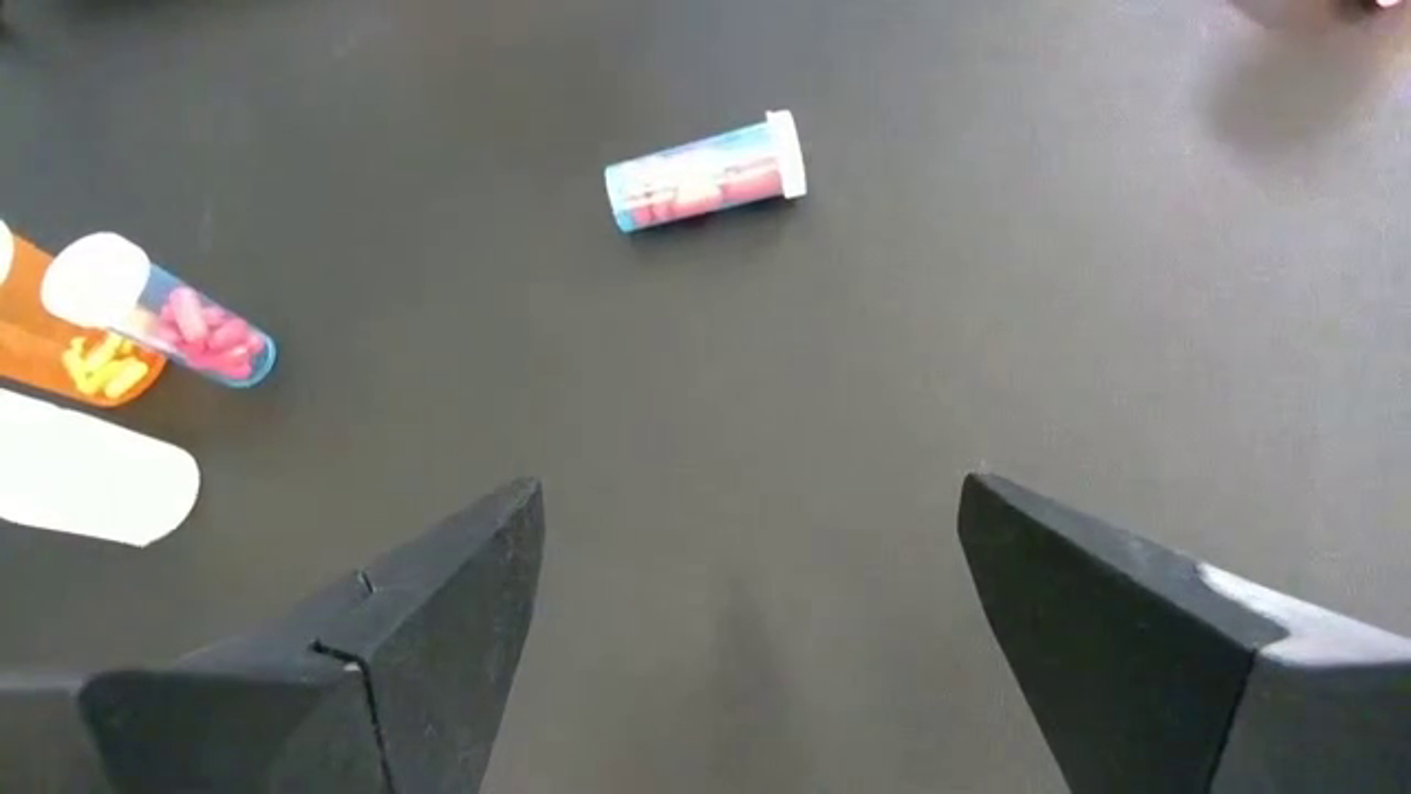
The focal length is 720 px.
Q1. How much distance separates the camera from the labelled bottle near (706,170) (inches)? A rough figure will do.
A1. About 9 inches from the camera.

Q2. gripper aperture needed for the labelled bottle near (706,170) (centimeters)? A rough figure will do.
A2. The labelled bottle near (706,170): about 2 centimeters.

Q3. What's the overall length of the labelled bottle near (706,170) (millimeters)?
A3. It's about 63 millimeters long.

